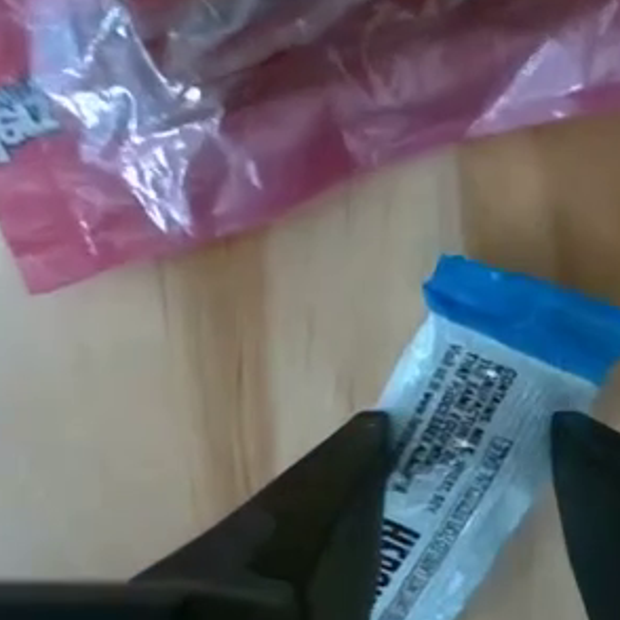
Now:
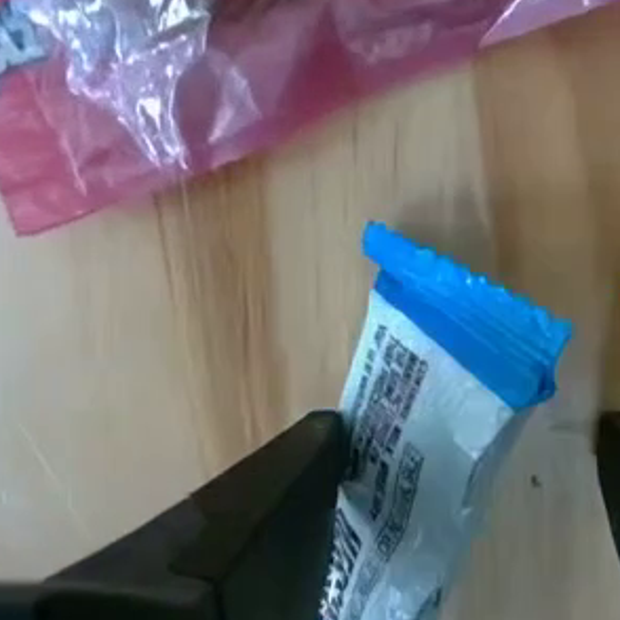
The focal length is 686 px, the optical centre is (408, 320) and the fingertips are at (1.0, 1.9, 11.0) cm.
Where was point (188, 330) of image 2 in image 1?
[185, 374]
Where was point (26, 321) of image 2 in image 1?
[27, 366]
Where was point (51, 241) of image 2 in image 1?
[59, 297]
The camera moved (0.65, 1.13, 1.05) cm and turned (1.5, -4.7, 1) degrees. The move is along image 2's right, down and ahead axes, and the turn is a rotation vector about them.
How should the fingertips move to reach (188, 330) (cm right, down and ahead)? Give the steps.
Same point in image 1: (185, 374)
Lens distortion: small
Corrected for the turn = (185, 374) rotated by (-1.5, 4.7, -1) degrees = (246, 394)
Disparity in y = 394 - 330 = 64 px
Pixels from centre = 394 - 320 = 74 px
Depth = (focal length * move down - pixels from centre * move ahead) / disparity = (686 * 1.13 - 74 * 1.05) / 64 = (775.18 - 77.7) / 64 = 697.48 / 64 = 10.9 cm
Right of the camera = (x - centre x) * depth / focal length = (188 - 408) * 10.9 / 686 = -3.5 cm
Down from the camera = (y - centre y) * depth / focal length = (330 - 320) * 10.9 / 686 = 0.2 cm
From the fingertips = (right, down, depth) - fingertips = (-3.5, 0.2, 10.9) - (1.0, 1.9, 11.0) = (-4.5, -1.7, -0.1) cm
Between the fingers? maybe
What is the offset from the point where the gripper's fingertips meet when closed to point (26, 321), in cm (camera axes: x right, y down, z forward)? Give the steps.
Same point in image 1: (27, 366)
Lens distortion: small
Corrected for the turn = (27, 366) rotated by (-1.5, 4.7, -1) degrees = (98, 388)
Disparity in x = 98 - 26 = 72 px
Pixels from centre = 98 - 408 = -310 px
Depth = (focal length * move right - pixels from centre * move ahead) / disparity = (686 * 0.65 - (-310) * 1.05) / 72 = (445.9 - (-325.5)) / 72 = 771.4 / 72 = 10.7 cm
Right of the camera = (x - centre x) * depth / focal length = (26 - 408) * 10.7 / 686 = -6.0 cm
Down from the camera = (y - centre y) * depth / focal length = (321 - 320) * 10.7 / 686 = 0.0 cm
From the fingertips = (right, down, depth) - fingertips = (-6.0, 0.0, 10.7) - (1.0, 1.9, 11.0) = (-7.0, -1.9, -0.3) cm
Between the fingers? no
